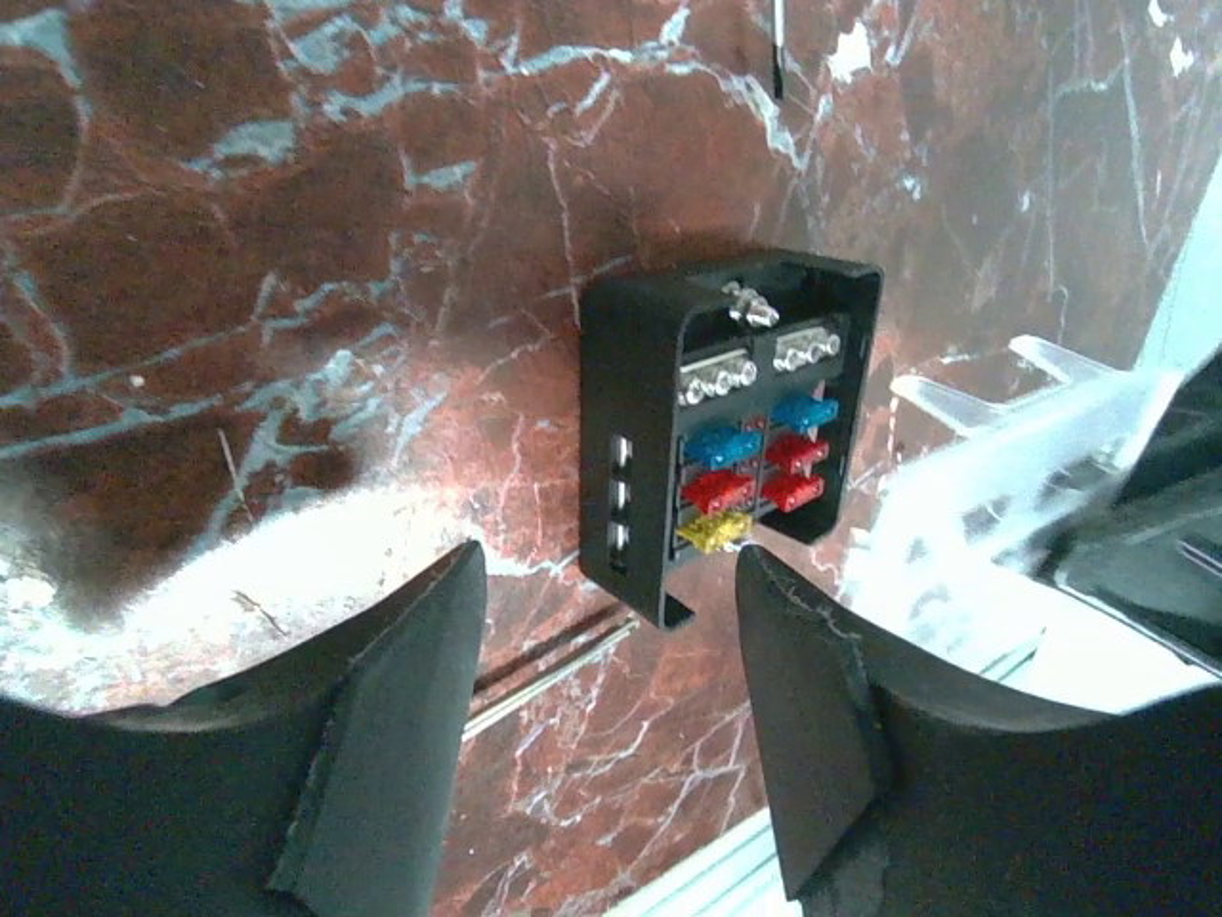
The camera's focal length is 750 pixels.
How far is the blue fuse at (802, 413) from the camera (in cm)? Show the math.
Physical span ≈ 1.9 cm
Opposite edges: (772, 413), (837, 413)
Apparent span = 837 - 772 = 65 px
Depth = focal length · physical span / apparent span = 750 · 1.9 / 65 = 21.9 cm
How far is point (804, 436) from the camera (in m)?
0.219
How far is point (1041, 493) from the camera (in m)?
0.147
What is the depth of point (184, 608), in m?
0.139
